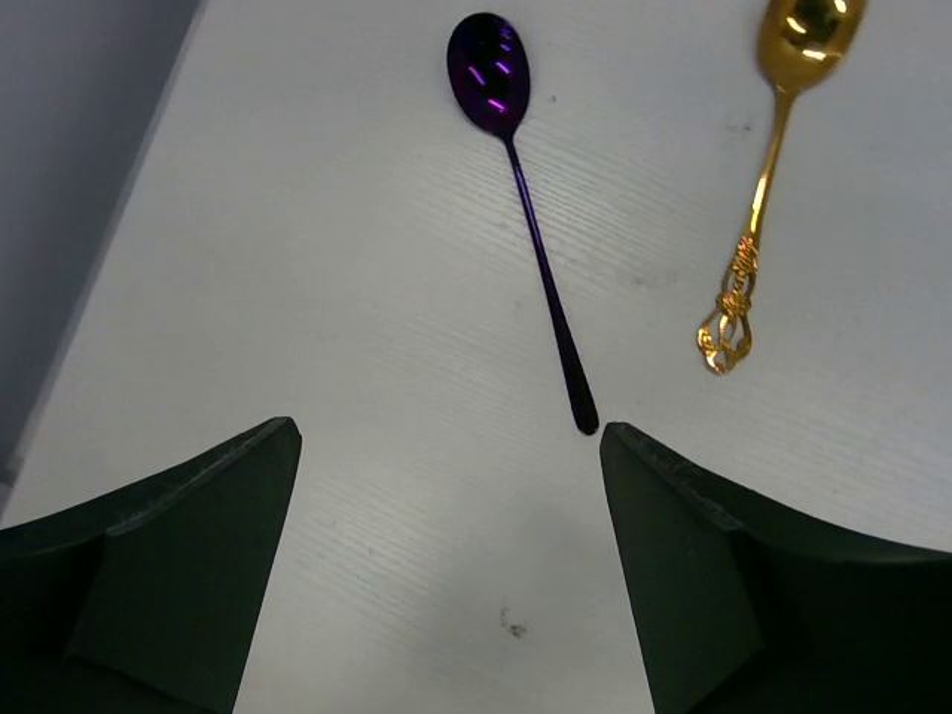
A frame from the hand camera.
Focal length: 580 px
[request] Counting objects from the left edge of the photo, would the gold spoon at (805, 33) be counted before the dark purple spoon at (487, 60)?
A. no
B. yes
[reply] A.
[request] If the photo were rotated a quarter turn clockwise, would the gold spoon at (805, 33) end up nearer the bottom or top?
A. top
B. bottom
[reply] B.
